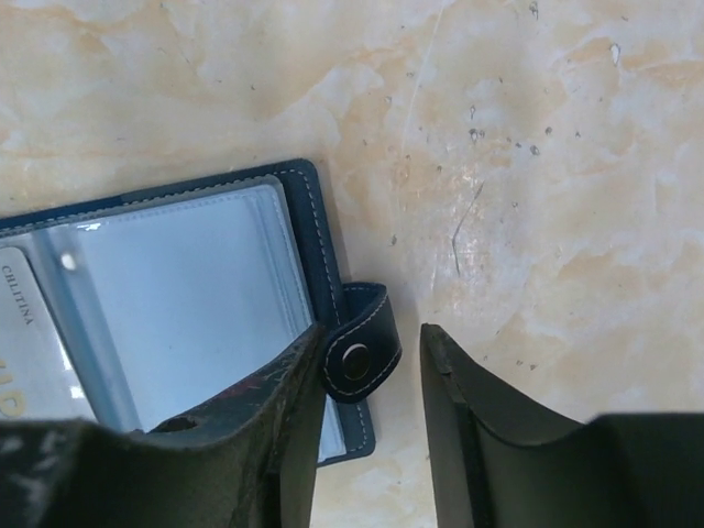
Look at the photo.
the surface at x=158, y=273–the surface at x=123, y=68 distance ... 6.1 cm
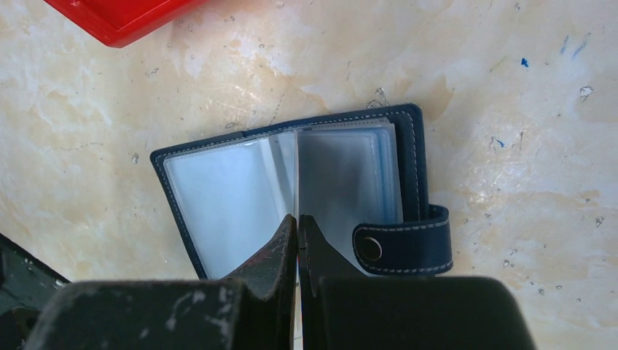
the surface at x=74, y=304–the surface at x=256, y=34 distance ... 16.1 cm
